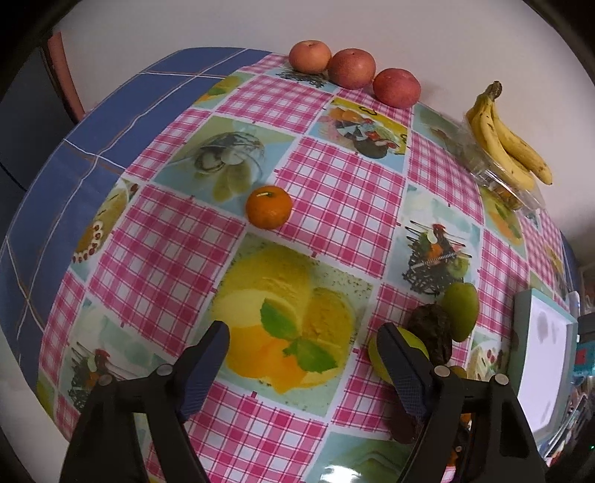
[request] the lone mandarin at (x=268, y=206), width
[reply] 4 cm wide.
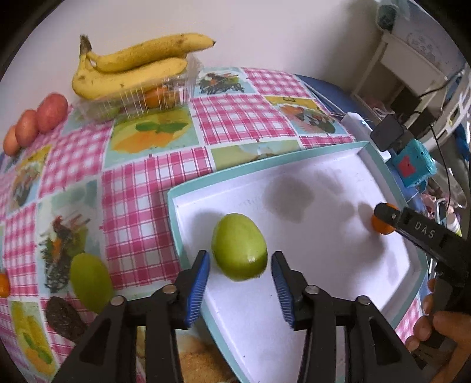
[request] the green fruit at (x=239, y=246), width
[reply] 3 cm wide.
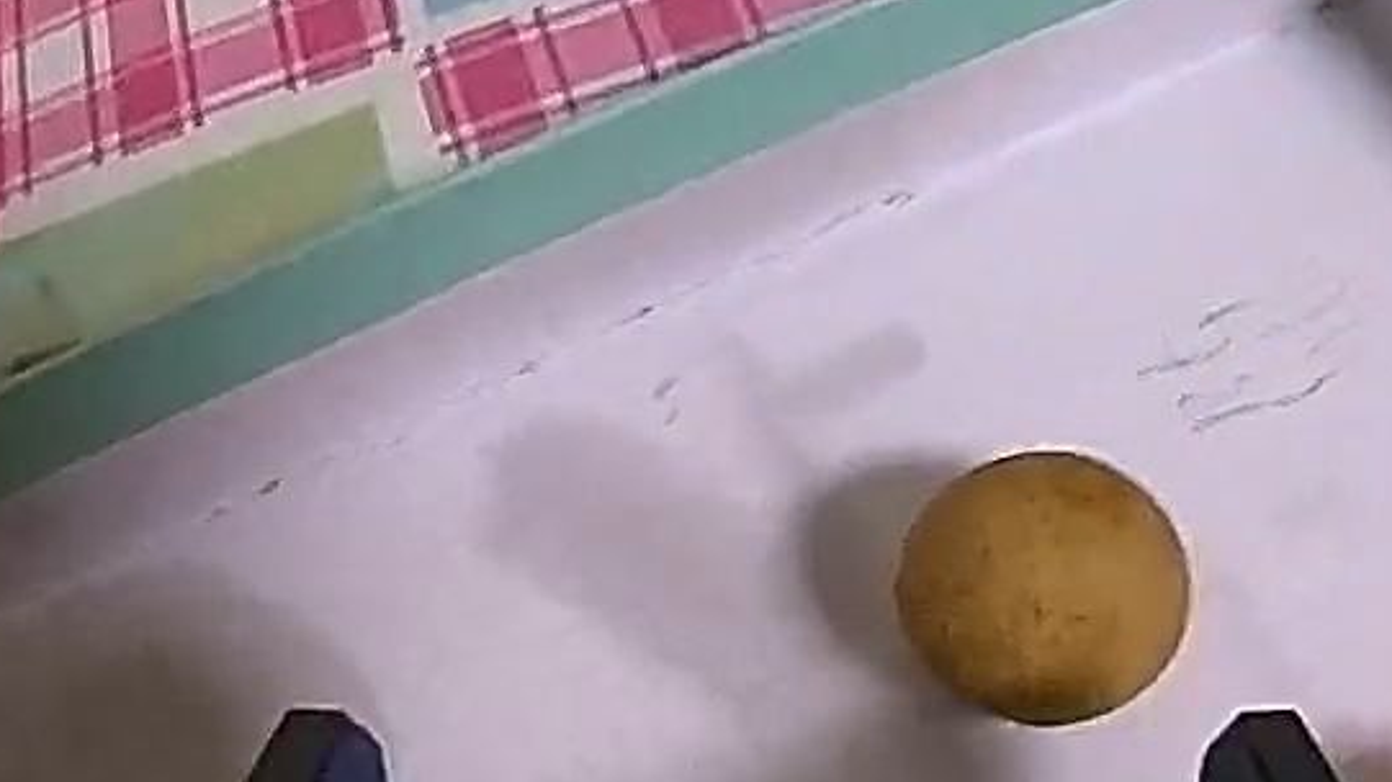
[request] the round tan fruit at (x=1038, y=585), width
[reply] 3 cm wide.
